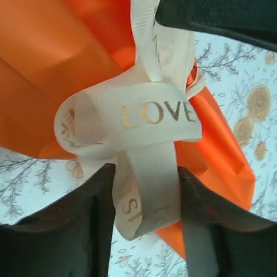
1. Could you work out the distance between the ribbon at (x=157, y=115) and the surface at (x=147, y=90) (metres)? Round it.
0.01
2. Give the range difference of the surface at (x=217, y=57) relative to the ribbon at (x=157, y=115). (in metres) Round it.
0.16
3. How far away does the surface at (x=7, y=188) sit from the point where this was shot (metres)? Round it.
0.18
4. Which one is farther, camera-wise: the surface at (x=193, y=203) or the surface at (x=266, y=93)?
surface at (x=266, y=93)
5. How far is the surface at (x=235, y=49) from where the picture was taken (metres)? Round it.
0.27
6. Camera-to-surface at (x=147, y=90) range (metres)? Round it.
0.11
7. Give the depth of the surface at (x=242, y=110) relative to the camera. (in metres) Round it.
0.29
